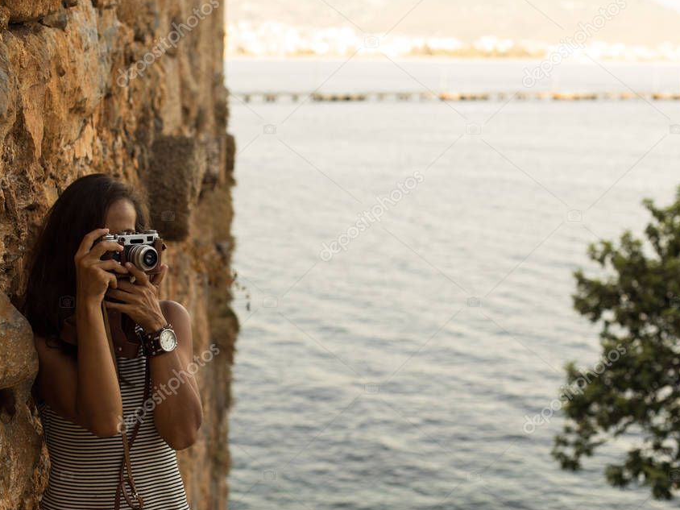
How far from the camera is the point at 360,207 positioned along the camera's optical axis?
5203cm

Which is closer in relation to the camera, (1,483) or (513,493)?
(1,483)

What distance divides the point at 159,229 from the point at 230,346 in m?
5.72

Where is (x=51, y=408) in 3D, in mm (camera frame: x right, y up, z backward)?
(-986, -525, -3406)

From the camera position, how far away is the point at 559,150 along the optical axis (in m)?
76.4

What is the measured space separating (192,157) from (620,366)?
10.4 meters

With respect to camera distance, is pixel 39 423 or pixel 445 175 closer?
pixel 39 423

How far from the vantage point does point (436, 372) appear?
31912 mm

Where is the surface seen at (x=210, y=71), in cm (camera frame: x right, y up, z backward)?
(-138, 197, -1071)

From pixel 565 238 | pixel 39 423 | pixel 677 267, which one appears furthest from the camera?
pixel 565 238

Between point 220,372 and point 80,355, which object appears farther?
point 220,372

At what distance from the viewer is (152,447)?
3351 millimetres

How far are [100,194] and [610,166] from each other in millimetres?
66686

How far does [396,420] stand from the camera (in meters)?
29.4

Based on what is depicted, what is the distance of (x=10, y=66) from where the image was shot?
3373 mm

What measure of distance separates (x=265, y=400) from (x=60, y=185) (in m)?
25.6

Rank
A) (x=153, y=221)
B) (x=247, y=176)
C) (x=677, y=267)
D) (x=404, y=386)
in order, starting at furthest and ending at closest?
1. (x=247, y=176)
2. (x=404, y=386)
3. (x=677, y=267)
4. (x=153, y=221)

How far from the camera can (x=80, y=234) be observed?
337 cm

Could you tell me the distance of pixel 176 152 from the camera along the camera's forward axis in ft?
22.4

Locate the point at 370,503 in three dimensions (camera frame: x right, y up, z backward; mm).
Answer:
(753, -6207, -24952)

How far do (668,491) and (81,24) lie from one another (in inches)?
499

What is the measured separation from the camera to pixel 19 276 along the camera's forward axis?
3.77 meters

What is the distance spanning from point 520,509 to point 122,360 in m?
22.4
